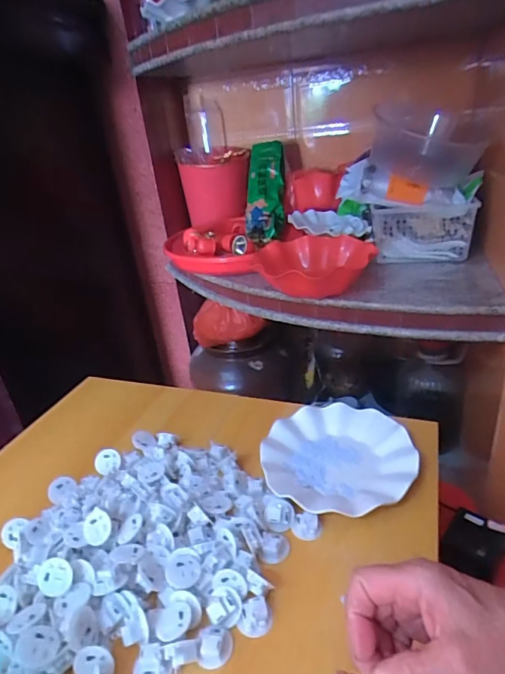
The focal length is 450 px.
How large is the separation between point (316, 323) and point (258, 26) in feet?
1.559

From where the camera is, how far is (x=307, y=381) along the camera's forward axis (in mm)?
1424

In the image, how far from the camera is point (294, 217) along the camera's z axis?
3.392 feet

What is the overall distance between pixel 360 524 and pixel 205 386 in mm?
782

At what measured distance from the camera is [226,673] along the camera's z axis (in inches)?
14.41

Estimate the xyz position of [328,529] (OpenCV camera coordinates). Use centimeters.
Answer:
(8.0, 20.4, 47.2)

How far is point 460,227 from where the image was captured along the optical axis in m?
0.854

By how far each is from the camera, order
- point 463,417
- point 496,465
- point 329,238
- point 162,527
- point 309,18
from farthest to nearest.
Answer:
point 463,417 → point 329,238 → point 496,465 → point 309,18 → point 162,527

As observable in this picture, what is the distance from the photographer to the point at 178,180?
1.238 metres

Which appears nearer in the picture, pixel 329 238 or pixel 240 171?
pixel 329 238

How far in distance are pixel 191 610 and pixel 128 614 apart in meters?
0.057

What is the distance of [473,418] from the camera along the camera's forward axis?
3.450 feet

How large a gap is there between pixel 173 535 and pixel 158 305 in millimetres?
928

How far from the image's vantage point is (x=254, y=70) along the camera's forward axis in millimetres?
1036

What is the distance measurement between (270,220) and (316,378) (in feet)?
1.884

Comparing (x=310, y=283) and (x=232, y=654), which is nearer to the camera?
(x=232, y=654)

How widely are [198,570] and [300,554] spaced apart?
0.343ft

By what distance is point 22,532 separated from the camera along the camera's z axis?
19.31 inches

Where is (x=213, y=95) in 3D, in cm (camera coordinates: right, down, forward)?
(-10.5, -64.0, 118.4)

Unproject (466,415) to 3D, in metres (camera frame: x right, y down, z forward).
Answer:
(0.517, 0.190, 1.077)

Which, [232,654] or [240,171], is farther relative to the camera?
[240,171]

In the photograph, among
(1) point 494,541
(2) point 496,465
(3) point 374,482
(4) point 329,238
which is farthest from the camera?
(4) point 329,238

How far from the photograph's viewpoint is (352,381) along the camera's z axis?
4.457 feet
